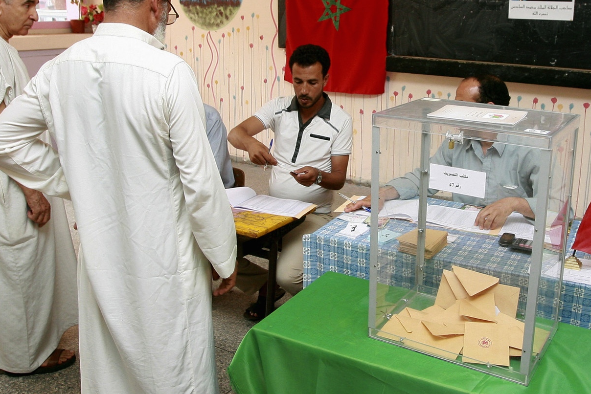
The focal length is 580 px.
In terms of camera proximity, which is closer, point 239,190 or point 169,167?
point 169,167

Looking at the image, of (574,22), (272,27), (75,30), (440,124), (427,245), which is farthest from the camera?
(75,30)

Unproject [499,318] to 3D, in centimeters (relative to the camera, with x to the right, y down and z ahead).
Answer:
(49, 29, 137)

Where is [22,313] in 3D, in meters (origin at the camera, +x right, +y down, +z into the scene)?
(-1.05, 0.44, 2.52)

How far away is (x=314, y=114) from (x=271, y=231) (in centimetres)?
72

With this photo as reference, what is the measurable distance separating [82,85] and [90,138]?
14cm

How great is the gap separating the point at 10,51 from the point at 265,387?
5.40 ft

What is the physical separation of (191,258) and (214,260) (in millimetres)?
79

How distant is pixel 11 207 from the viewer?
239 cm

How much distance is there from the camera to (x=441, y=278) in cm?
151

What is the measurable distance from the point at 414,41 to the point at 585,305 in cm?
301

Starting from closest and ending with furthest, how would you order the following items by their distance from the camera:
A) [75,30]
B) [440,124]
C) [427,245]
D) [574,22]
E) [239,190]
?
1. [440,124]
2. [427,245]
3. [239,190]
4. [574,22]
5. [75,30]

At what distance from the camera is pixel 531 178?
1.19 meters

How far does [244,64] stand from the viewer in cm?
539

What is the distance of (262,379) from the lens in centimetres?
162

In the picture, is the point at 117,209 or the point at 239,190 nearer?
the point at 117,209

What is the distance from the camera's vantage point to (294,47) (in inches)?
193

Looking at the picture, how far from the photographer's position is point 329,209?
2889mm

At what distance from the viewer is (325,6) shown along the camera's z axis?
4.60 metres

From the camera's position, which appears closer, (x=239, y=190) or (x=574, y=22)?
(x=239, y=190)

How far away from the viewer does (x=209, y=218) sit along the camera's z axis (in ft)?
5.18

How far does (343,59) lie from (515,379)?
3.70 metres

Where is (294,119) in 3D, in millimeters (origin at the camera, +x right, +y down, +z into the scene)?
(3, -386, 2877)
